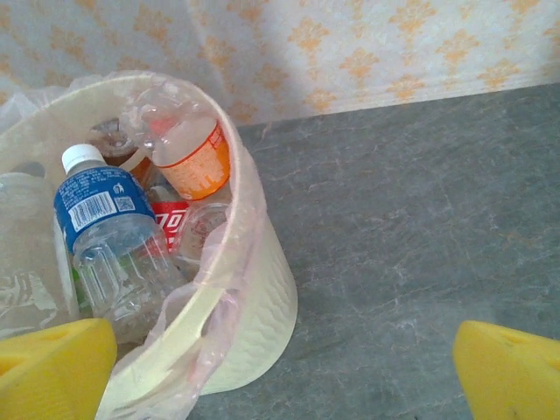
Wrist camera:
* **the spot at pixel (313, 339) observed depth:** 17 in.
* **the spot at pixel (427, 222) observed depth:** 19 in.
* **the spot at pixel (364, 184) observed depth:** 21 in.
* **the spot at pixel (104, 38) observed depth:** 20 in.
